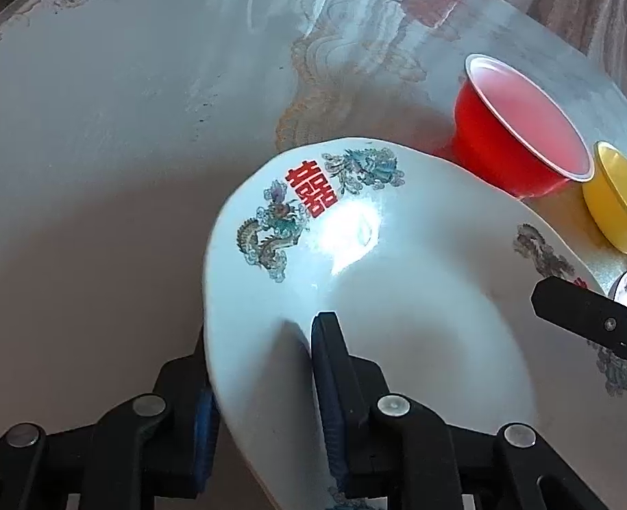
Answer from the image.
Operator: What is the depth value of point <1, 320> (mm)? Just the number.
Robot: 119
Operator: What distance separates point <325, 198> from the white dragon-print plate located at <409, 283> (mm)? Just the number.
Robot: 53
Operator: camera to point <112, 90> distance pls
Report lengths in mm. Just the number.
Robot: 192
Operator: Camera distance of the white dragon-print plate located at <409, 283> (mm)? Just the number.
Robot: 181
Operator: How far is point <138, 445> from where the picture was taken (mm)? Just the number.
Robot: 67
